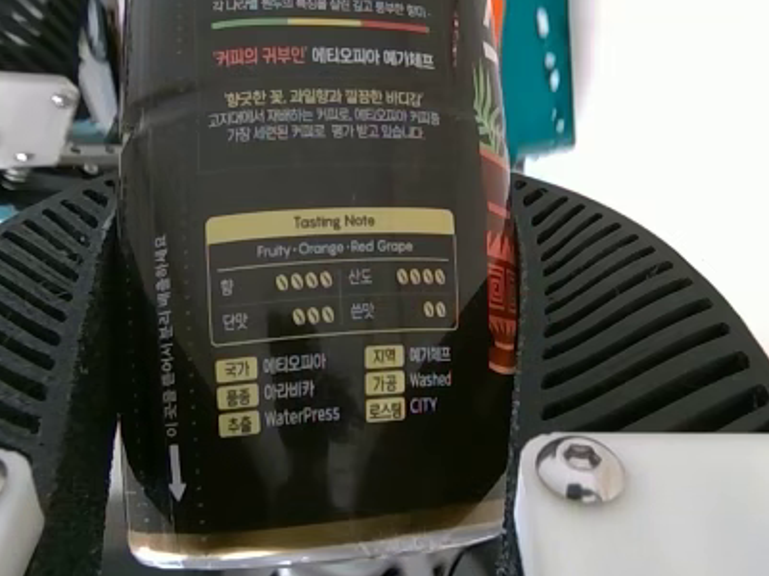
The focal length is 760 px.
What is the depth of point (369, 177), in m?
0.095
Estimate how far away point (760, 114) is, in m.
0.361
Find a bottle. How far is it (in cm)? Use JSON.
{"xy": [317, 233], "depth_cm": 9.2}
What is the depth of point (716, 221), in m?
0.400
